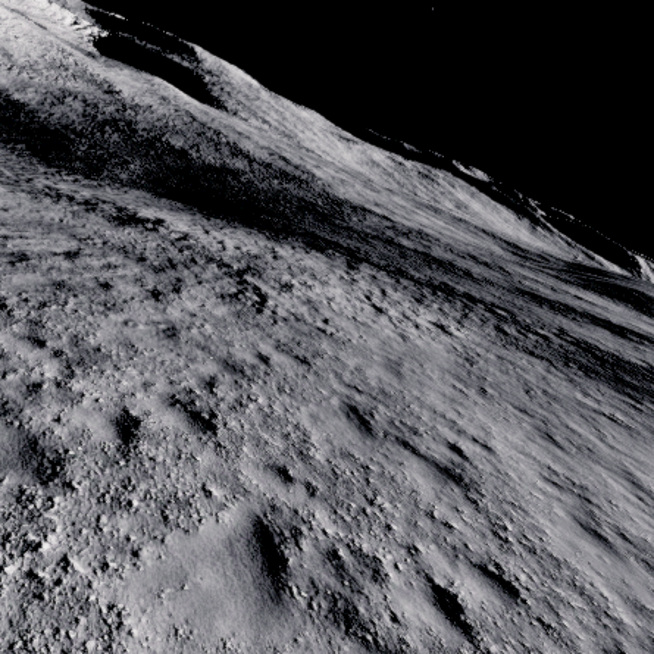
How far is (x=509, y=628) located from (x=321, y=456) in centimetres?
293

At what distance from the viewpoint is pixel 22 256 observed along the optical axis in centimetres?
1058

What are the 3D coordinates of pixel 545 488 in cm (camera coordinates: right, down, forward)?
(394, 290, 869)

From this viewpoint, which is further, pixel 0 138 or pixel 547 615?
pixel 0 138

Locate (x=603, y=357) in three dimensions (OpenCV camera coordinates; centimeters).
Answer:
(1491, 162, 2573)

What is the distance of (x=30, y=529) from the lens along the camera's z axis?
3912 millimetres

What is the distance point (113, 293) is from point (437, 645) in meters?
9.02

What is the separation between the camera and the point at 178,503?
4837 millimetres

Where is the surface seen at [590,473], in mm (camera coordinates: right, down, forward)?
(5633, 3129, 10329)

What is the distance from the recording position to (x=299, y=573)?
4552mm

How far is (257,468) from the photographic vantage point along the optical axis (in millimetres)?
5936

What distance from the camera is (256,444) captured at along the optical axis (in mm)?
6451

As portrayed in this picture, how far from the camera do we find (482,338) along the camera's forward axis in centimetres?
2167

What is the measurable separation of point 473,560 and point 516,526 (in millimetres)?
1519

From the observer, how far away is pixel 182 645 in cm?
349

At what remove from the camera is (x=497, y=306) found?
1312 inches

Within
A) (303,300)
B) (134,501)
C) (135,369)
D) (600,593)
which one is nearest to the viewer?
(134,501)

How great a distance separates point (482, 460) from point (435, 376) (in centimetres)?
449

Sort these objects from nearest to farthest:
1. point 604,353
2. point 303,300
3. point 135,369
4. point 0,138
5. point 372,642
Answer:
point 372,642, point 135,369, point 303,300, point 604,353, point 0,138

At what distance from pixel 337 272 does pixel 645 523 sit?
64.6ft

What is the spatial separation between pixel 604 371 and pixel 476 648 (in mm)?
21850

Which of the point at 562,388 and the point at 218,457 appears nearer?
the point at 218,457

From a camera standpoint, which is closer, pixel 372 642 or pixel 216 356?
pixel 372 642
